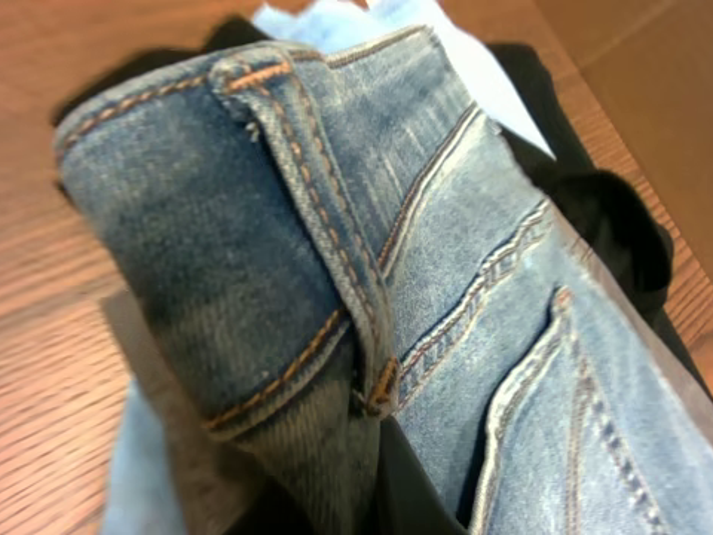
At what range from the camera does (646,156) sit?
13.80 inches

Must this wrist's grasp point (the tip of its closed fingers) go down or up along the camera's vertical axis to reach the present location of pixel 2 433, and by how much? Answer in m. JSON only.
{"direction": "down", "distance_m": 0.030}

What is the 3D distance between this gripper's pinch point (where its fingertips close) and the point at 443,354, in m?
0.115

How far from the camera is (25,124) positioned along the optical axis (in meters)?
0.216

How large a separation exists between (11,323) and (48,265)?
28 millimetres

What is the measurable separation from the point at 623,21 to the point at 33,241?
0.378 m

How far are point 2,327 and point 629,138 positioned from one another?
0.400 metres

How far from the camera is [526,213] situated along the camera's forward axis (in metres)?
0.251

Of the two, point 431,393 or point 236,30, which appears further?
point 236,30

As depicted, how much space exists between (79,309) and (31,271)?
2.6 cm

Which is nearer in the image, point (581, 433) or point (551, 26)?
point (581, 433)

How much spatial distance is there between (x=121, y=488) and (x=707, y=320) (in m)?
0.372

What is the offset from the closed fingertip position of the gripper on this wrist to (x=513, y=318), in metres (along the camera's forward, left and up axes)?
(0.135, -0.076, 0.010)

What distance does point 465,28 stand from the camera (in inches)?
13.12

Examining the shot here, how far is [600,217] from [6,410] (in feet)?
1.021

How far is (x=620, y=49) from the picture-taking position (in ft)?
1.103

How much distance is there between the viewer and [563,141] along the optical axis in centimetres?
30.1

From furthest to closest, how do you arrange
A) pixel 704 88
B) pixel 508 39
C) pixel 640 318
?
1. pixel 508 39
2. pixel 704 88
3. pixel 640 318

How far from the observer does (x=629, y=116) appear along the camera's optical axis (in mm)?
349

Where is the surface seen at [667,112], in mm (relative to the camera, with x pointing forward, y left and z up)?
(328, -211, 105)

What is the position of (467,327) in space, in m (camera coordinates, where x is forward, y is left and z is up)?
(0.214, -0.049, -0.027)

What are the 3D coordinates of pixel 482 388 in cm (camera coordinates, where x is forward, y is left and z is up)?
(20.9, -5.4, -5.2)

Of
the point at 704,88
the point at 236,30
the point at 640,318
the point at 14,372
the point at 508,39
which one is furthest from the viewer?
the point at 508,39

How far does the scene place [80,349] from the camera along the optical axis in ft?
0.654

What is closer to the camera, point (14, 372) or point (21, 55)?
point (14, 372)

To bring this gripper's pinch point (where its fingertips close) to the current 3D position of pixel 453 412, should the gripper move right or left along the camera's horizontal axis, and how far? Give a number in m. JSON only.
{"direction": "right", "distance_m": 0.042}

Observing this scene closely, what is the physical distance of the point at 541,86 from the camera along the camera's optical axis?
30.8cm
